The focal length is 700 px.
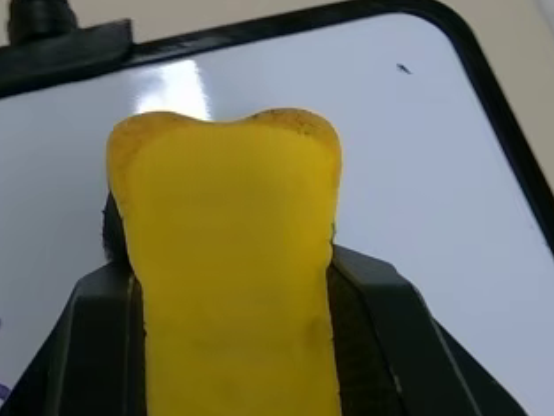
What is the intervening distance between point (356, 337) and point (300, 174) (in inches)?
0.93

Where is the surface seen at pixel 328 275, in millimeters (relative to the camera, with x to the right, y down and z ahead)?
(6, 9, 93)

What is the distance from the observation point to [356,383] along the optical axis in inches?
3.10

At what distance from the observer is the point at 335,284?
91mm

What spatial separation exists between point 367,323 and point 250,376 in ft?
0.047

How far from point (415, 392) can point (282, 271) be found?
0.078 ft

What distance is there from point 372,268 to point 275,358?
0.069 feet

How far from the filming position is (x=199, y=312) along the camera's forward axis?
84mm

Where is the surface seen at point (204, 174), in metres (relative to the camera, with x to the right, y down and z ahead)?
(-0.010, -0.004, 0.092)

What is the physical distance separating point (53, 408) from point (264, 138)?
47 mm

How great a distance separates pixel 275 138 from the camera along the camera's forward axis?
3.80 inches

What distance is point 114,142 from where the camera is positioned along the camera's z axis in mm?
101

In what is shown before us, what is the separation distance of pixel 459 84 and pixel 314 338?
7.4cm

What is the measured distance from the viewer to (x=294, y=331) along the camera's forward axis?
8.5 centimetres

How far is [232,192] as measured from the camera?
0.297ft

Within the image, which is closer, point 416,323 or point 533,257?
point 416,323

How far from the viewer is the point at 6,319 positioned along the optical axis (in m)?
0.119

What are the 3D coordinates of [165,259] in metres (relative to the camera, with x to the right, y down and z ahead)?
(-0.014, 0.006, 0.086)

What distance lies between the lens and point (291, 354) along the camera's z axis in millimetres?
83

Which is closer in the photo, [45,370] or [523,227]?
[45,370]
